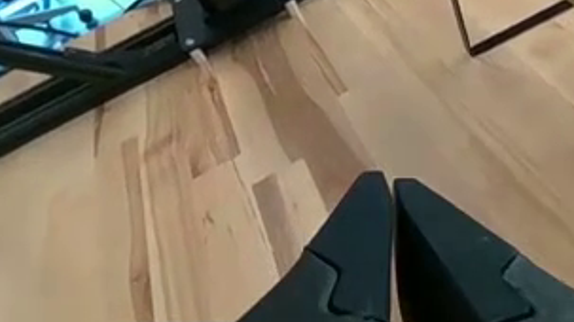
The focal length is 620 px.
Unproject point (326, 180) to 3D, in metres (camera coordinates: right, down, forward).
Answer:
(0.029, 0.014, 0.443)

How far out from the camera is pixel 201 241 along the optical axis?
0.454 meters

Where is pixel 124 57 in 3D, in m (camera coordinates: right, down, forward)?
(-0.168, -0.108, 0.646)

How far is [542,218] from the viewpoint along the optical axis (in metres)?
0.350

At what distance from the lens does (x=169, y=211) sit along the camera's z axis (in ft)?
1.612

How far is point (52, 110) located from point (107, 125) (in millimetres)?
75

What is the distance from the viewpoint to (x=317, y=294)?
2.59 inches

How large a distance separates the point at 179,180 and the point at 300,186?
4.51 inches

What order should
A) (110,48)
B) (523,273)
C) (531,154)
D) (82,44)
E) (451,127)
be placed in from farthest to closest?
(82,44), (110,48), (451,127), (531,154), (523,273)

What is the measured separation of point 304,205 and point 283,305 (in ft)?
1.223

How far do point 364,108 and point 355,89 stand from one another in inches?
1.08

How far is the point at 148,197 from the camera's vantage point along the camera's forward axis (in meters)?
0.513

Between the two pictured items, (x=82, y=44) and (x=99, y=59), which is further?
(x=82, y=44)

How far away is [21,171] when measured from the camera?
0.622 m

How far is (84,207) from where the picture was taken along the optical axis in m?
0.542

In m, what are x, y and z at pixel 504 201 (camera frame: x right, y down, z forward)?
(0.133, 0.025, 0.369)

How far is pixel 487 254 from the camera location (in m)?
0.073

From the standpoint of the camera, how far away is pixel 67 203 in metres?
0.555

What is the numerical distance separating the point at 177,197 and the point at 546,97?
28.8 cm

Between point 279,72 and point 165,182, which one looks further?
point 279,72

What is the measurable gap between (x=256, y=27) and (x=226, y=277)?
29.9 centimetres

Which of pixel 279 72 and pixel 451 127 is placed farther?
pixel 279 72

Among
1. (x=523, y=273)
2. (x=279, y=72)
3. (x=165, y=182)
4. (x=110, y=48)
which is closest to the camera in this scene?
(x=523, y=273)
